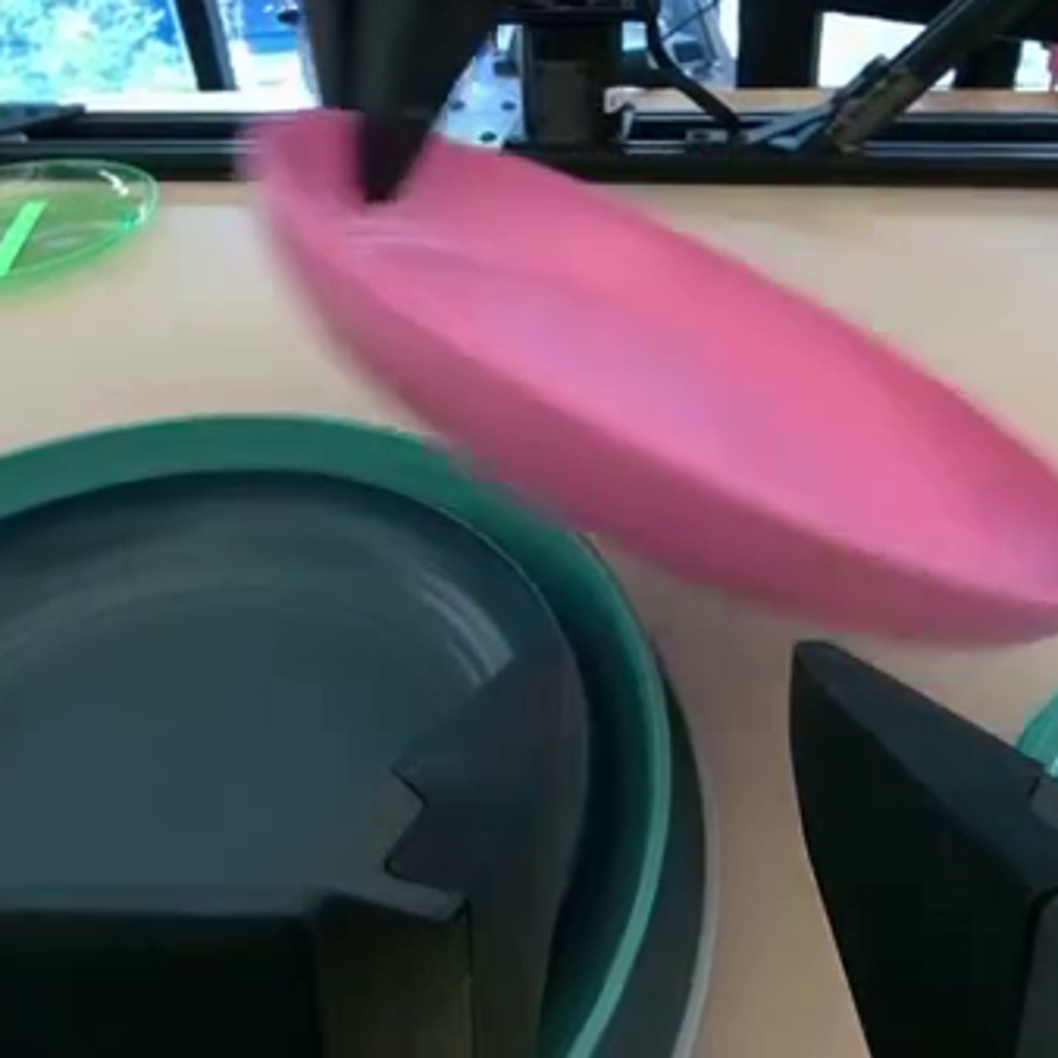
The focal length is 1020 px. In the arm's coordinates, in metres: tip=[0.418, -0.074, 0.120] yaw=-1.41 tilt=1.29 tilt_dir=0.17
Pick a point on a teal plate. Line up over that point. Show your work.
Teal plate: at (201, 652)
Going straight down, the gripper lands: below the image
Gap right in the image ~ -0.112 m
Gap up in the image ~ 0.113 m
Image right, in the arm's axes = (cos(yaw), sin(yaw)) = (cos(-1.41), sin(-1.41)) = (0.160, -0.987)
Image up, in the arm's axes = (-sin(yaw), cos(yaw)) = (0.987, 0.160)
Move = gap right * image right + gap up * image up = -0.112 * (0.160, -0.987) + 0.113 * (0.987, 0.160) = (0.094, 0.129) m
Goal = tip + move = (0.418, -0.074) + (0.094, 0.129) = (0.512, 0.055) m
Length of the move = sqrt(0.094**2 + 0.129**2) = 0.160 m
Already lined up (within 0.02 m)? 0.160 >= 0.02, so no
